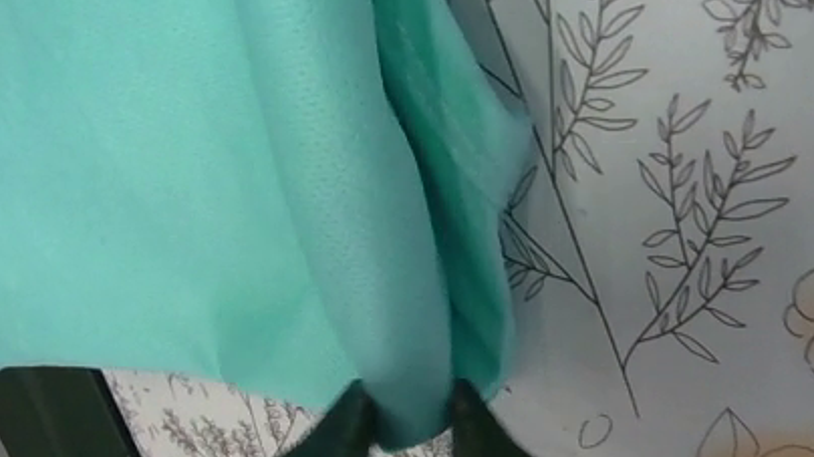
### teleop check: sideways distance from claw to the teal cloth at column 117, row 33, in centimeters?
left: 5.9 cm

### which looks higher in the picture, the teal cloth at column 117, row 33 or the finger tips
the teal cloth at column 117, row 33

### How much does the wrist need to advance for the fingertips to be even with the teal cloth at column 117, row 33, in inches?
2.4 in

